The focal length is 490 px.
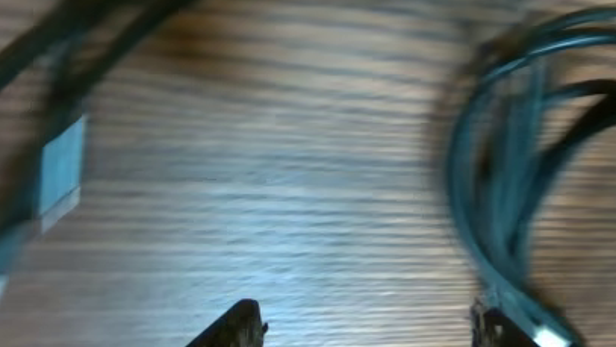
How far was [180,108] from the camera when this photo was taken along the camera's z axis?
13.1 cm

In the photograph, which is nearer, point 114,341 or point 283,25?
point 283,25

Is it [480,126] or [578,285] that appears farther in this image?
[578,285]

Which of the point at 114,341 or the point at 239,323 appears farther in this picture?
the point at 114,341

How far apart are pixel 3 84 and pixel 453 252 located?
0.13 meters

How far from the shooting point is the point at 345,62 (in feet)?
0.42

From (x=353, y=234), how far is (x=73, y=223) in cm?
7.8

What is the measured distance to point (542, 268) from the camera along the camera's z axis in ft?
0.54

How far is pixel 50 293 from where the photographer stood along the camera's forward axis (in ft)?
0.50

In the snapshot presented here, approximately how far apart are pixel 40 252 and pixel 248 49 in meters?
0.08

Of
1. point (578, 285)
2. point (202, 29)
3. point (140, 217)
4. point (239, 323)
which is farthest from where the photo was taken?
point (578, 285)

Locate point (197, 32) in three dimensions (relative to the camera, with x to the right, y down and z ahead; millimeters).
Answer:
(-27, -34, 123)

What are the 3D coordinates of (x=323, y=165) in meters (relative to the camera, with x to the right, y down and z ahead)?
(0.005, -0.002, 0.141)

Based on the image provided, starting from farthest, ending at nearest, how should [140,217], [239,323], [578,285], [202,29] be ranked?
[578,285] > [140,217] > [202,29] > [239,323]

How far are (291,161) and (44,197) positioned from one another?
0.07 meters

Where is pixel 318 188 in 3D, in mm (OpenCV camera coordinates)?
(3, 4, 144)

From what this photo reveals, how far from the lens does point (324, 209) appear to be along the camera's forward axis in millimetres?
147

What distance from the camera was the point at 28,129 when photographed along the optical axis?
5.14 inches

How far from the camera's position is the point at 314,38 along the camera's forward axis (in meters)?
0.13

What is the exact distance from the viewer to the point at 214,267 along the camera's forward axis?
0.15m

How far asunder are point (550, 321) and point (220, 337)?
0.474 feet

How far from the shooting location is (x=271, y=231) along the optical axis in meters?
0.15

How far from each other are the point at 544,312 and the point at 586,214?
0.136ft
